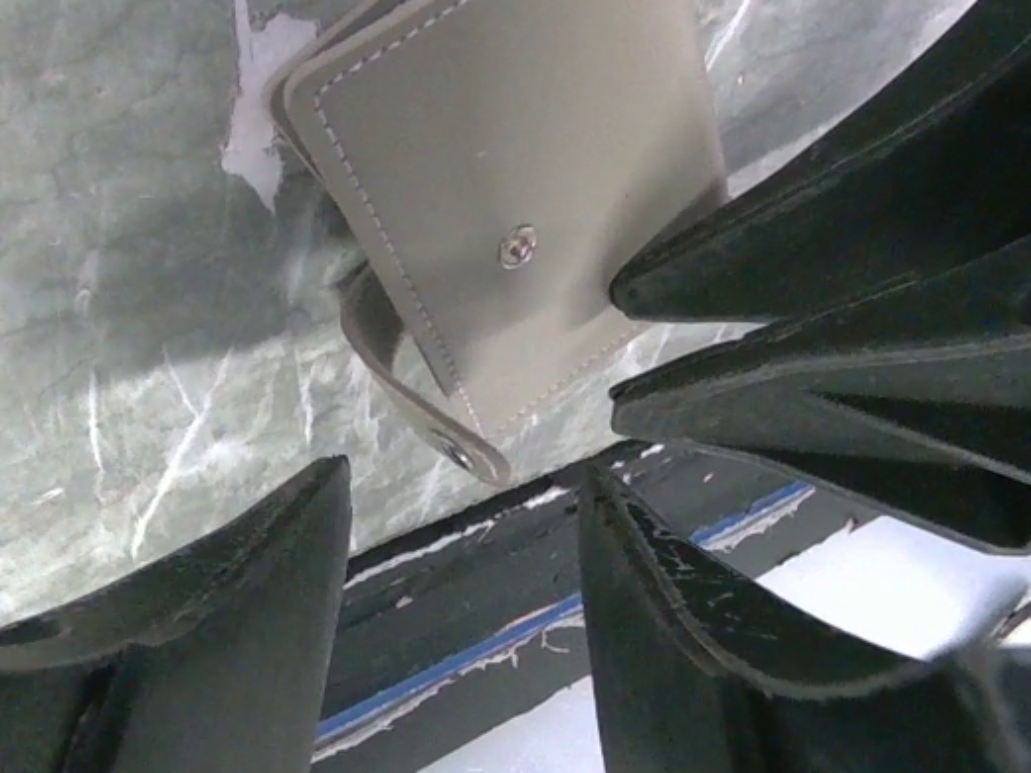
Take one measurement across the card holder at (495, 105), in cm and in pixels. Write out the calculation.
Physical span ≈ 8.4 cm
Opposite edges: (343, 315), (695, 32)
Apparent span = √((695 - 343)² + (315 - 32)²) = 452 px
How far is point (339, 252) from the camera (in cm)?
16.4
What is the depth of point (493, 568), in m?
0.259
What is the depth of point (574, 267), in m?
0.176
